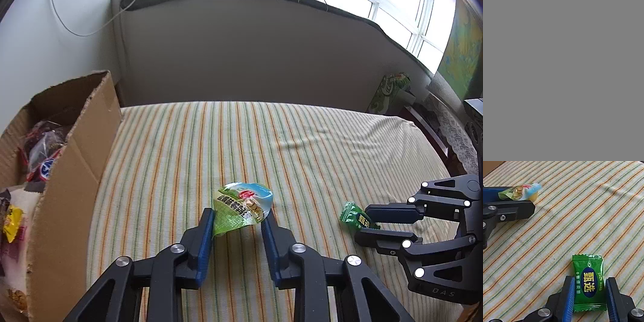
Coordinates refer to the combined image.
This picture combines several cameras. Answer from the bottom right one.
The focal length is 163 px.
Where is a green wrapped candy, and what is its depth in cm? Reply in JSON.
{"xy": [587, 269], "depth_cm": 12.3}
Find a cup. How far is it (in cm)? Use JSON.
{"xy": [520, 192], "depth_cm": 14.1}
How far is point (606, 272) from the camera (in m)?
0.13
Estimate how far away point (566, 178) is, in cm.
18.8
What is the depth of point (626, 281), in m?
0.13
